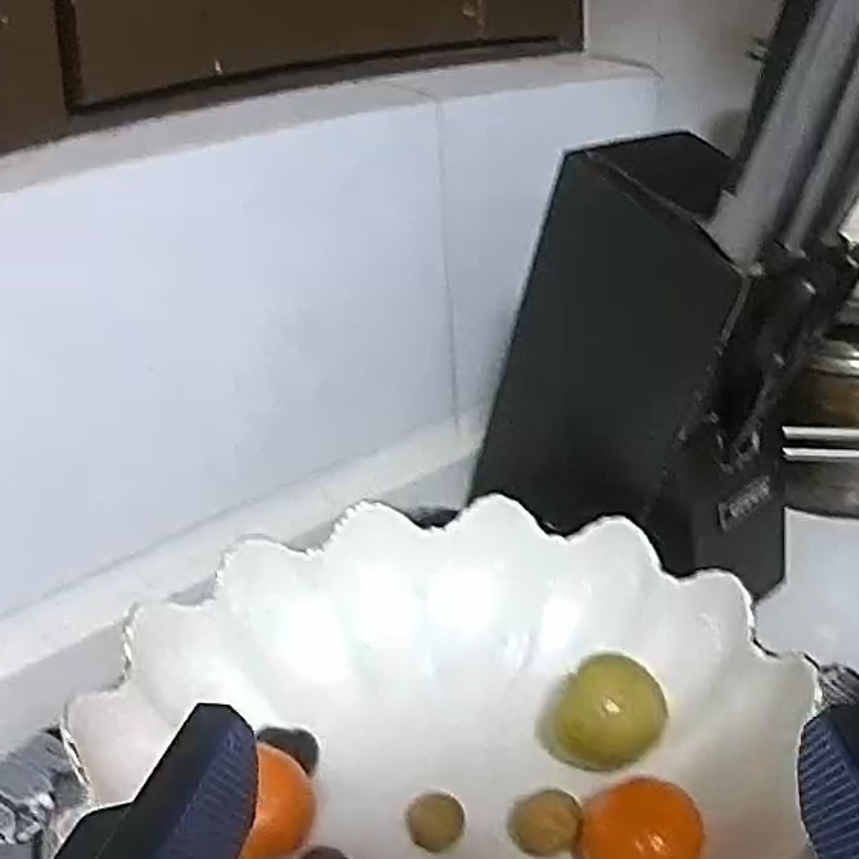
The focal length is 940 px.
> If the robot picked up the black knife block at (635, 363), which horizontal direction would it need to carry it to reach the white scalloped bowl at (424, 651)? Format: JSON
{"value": "left"}
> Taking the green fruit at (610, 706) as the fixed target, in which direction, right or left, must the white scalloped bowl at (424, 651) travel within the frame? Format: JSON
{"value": "right"}
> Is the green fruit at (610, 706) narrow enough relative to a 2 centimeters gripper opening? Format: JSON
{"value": false}
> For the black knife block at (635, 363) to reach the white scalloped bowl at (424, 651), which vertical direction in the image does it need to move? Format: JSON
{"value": "down"}
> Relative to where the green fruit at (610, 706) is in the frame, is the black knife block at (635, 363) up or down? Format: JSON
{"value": "up"}
